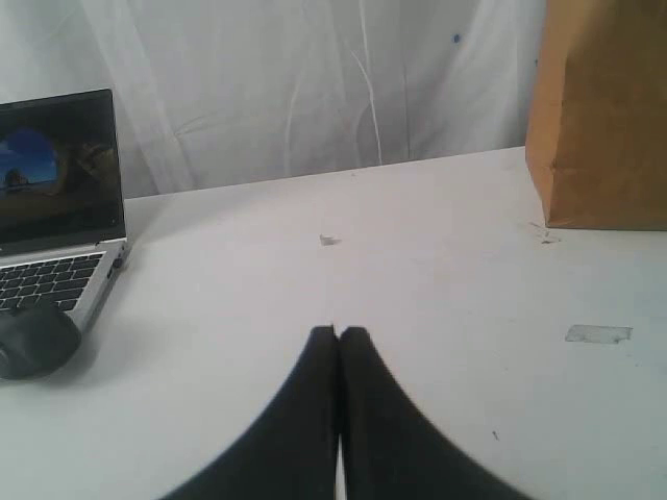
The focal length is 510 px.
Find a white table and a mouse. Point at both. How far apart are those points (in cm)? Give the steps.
White table: pixel (438, 271), depth ≈ 52.1 cm
Mouse: pixel (31, 338), depth ≈ 44.0 cm
Gap across the image ≈ 36.6 cm
Depth gap = 52.1 - 44.0 = 8.1 cm
Distance = √(gap across the image² + depth gap²) = √(36.6² + 8.1²) = 37.5 cm
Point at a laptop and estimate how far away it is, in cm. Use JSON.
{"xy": [57, 208], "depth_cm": 63.4}
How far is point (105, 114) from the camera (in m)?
0.634
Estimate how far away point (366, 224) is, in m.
0.620
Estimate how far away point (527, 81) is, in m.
0.776
